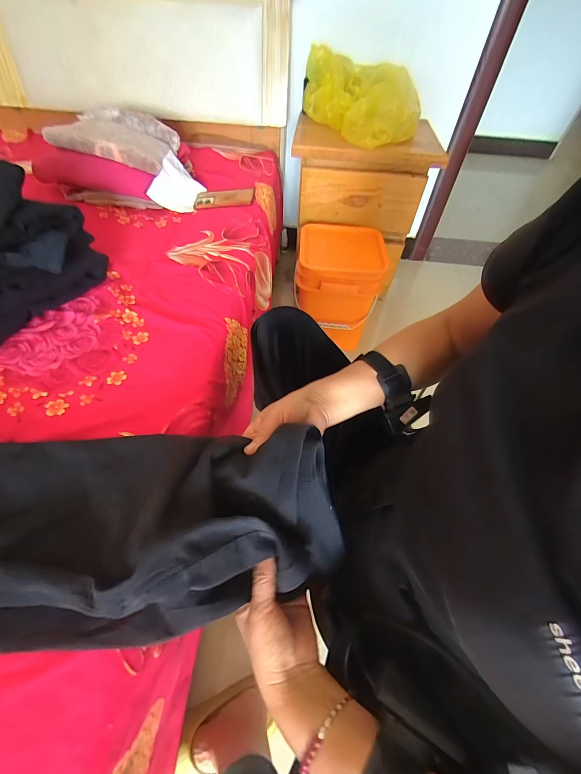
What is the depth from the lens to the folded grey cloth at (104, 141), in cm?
85.6
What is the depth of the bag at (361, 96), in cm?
89.8
